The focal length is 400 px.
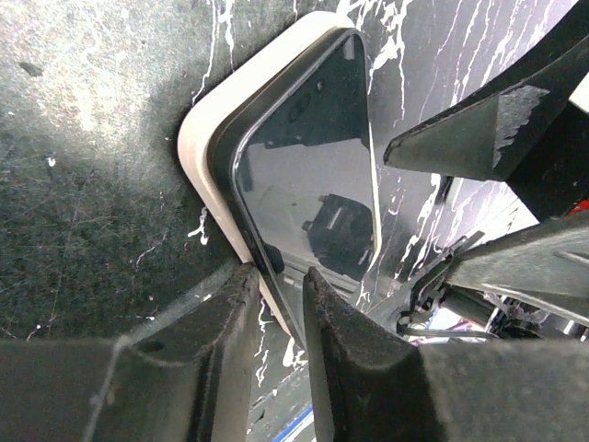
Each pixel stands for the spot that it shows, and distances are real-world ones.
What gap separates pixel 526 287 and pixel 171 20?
0.147 metres

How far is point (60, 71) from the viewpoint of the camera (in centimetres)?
8.4

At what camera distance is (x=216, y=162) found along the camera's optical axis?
104mm

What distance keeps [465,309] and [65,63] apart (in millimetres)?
449

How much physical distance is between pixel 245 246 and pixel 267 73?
2.19 inches

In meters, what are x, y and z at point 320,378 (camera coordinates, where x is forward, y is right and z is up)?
(0.080, 0.005, -0.032)

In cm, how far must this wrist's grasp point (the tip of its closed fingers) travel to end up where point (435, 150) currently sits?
10.2

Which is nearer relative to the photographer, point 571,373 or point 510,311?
point 571,373

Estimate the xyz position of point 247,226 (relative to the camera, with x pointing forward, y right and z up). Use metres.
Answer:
(0.120, -0.014, -0.002)

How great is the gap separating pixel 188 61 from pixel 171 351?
0.076 m

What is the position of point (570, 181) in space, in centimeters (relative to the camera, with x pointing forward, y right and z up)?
(18.8, 13.0, 1.8)

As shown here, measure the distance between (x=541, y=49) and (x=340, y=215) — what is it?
0.119 metres

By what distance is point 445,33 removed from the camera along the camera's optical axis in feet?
0.701

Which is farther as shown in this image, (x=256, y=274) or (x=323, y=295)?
(x=256, y=274)

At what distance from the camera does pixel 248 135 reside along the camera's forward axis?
104mm

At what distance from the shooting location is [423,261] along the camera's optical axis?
379 millimetres

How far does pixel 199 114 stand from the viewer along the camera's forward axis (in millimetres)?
108

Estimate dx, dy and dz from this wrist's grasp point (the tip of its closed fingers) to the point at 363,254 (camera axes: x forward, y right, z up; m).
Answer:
(0.061, 0.042, 0.002)

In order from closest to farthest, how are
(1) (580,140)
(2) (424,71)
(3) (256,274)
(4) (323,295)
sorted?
1. (4) (323,295)
2. (3) (256,274)
3. (1) (580,140)
4. (2) (424,71)

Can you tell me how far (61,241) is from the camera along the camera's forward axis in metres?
0.100

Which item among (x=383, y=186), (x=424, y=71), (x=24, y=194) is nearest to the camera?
(x=24, y=194)

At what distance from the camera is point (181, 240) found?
0.430 ft

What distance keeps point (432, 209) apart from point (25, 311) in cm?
29.5

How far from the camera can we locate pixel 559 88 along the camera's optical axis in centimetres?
18.2

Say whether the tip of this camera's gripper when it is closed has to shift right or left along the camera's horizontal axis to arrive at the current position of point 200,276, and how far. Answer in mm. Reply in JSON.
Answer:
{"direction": "left", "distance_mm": 29}

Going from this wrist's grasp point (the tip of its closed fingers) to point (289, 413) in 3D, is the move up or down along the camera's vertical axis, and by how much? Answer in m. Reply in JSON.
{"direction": "down", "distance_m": 0.119}

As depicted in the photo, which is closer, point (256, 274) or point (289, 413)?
point (256, 274)
